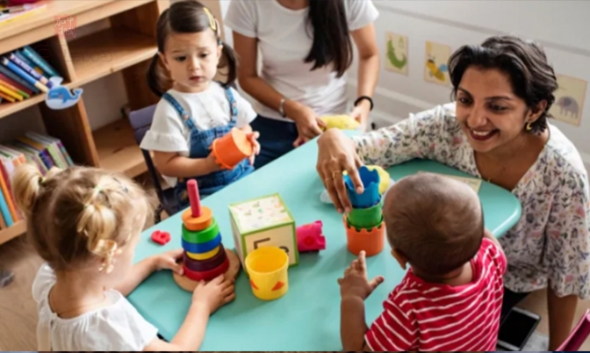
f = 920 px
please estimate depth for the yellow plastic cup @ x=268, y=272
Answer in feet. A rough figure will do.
6 ft

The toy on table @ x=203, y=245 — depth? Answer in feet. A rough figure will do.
6 ft

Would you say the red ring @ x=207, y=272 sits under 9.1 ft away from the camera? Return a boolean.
true

